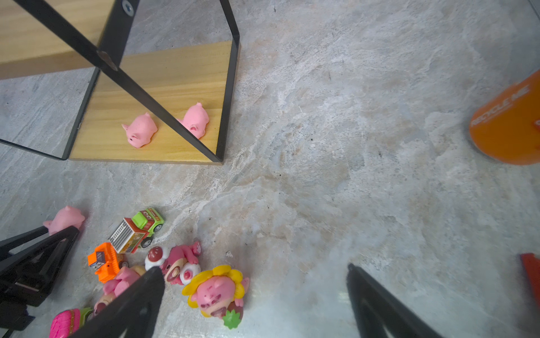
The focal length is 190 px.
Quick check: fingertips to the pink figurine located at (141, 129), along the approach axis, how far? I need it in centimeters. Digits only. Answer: 20.2
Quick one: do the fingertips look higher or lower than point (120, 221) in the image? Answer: lower
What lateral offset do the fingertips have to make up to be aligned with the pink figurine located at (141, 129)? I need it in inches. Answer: left 6.2
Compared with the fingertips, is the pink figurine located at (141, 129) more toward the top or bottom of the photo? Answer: top
